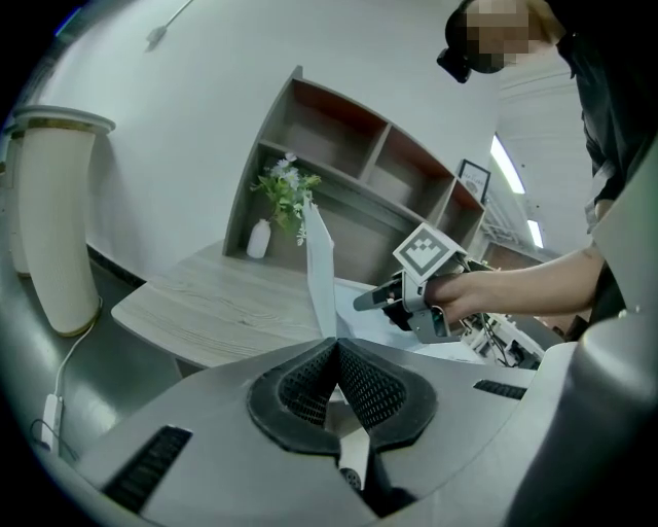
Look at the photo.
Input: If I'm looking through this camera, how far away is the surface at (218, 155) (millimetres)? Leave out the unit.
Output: 398
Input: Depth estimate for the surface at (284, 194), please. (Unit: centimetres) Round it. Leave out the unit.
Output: 38
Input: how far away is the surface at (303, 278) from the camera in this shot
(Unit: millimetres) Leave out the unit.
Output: 500
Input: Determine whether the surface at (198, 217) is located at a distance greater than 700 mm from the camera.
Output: Nope.
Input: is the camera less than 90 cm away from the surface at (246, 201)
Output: Yep.
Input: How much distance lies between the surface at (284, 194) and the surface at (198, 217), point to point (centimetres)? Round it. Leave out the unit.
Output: 38
